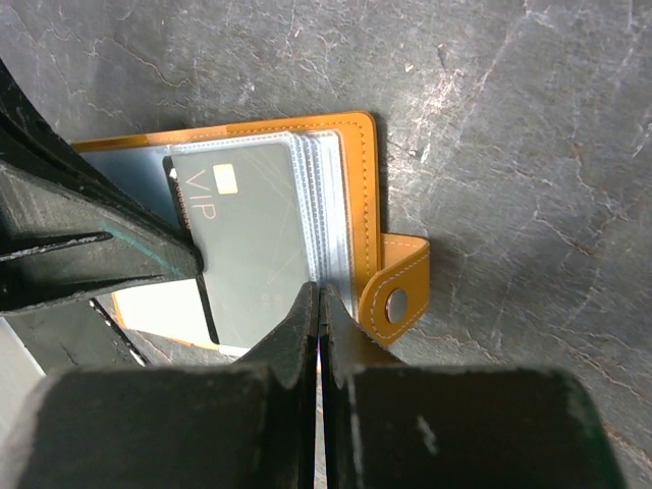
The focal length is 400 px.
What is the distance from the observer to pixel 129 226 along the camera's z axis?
15.3 centimetres

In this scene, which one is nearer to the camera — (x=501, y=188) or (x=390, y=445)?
(x=390, y=445)

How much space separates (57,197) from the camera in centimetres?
14.5

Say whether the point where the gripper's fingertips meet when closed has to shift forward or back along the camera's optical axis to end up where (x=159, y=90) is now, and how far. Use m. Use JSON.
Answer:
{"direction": "forward", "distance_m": 0.035}

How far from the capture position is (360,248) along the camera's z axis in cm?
14.2

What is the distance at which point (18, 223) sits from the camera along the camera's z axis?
148 mm

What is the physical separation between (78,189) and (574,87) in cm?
16.4

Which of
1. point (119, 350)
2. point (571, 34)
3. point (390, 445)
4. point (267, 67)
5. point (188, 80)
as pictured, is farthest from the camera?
point (119, 350)

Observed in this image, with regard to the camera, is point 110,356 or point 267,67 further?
point 110,356

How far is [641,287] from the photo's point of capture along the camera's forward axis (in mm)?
106

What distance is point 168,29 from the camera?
173 mm

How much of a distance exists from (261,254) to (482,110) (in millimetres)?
92

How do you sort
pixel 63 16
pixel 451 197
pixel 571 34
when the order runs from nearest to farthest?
pixel 571 34
pixel 451 197
pixel 63 16

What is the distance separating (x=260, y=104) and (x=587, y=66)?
10.8 centimetres

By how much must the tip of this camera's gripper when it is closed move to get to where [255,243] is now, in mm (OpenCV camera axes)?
(-25, -18, 7)

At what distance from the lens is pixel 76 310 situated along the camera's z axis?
275 mm

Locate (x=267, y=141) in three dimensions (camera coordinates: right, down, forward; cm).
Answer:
(-2.0, -3.6, 13.8)

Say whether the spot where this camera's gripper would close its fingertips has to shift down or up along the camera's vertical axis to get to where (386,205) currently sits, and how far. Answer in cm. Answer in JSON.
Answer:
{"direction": "up", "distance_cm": 3.2}

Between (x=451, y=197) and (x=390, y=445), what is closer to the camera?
(x=390, y=445)

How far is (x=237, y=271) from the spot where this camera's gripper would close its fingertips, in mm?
38

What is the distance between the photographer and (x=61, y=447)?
30mm

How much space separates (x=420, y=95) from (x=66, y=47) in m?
0.20

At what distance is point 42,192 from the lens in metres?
0.14

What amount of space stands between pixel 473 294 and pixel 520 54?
0.236 feet

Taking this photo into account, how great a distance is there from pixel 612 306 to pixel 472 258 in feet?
0.13

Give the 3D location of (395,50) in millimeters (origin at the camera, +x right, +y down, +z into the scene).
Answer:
(23, -62, 125)

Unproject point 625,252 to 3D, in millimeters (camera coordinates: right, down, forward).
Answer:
(81, 2, 106)
